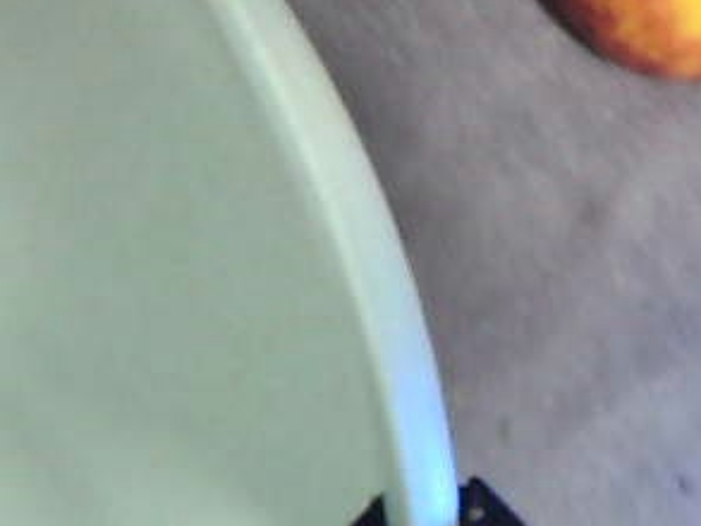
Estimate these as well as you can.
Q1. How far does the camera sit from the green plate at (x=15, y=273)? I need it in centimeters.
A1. 18.4 cm

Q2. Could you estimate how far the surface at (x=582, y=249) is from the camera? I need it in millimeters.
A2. 248 mm

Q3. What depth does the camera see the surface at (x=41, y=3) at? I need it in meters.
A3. 0.154 m

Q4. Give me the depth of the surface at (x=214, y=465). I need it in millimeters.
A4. 159 mm

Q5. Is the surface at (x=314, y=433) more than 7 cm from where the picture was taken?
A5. Yes

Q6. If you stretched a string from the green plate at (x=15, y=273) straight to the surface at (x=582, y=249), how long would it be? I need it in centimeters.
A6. 12.6 cm

